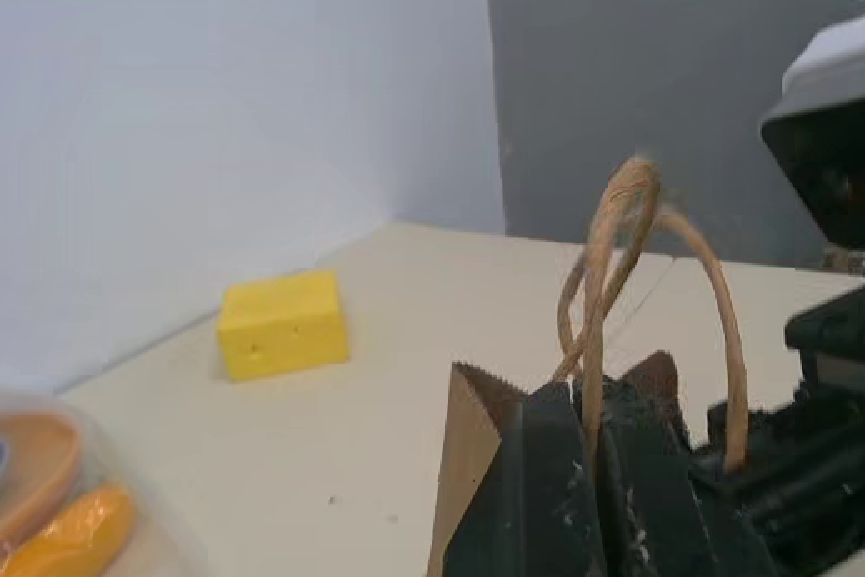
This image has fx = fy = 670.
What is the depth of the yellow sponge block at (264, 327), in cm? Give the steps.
Real span ~ 10.5 cm
Endpoints: (219, 336), (342, 313)
Span in the image = sqrt((342 - 219)**2 + (336 - 313)**2) = 125 px
Depth = focal length * real span / span in the image = 670 * 10.5 / 125 = 56.3 cm
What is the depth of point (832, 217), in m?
0.14
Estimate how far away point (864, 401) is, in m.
0.15
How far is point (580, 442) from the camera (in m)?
0.07
